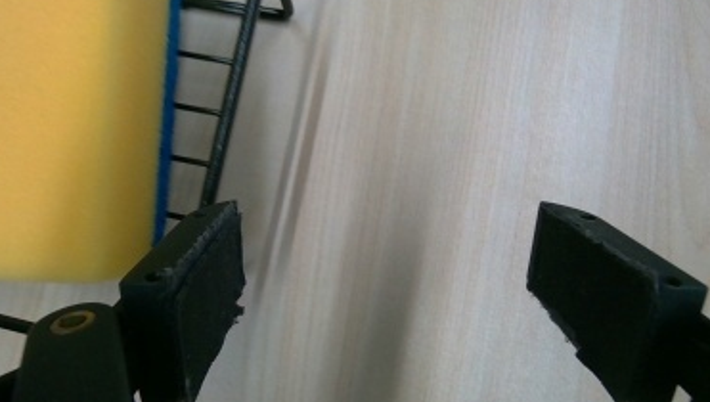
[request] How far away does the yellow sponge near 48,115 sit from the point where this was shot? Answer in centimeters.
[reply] I'd say 9.9 cm.
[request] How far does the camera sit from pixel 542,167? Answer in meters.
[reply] Its depth is about 0.162 m.
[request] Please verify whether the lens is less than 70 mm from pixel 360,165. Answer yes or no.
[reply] No
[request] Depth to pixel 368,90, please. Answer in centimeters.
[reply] About 16.8 cm.
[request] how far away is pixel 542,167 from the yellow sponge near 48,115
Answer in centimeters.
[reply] 16.0 cm or so.
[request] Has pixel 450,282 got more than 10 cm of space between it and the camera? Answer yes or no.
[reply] Yes
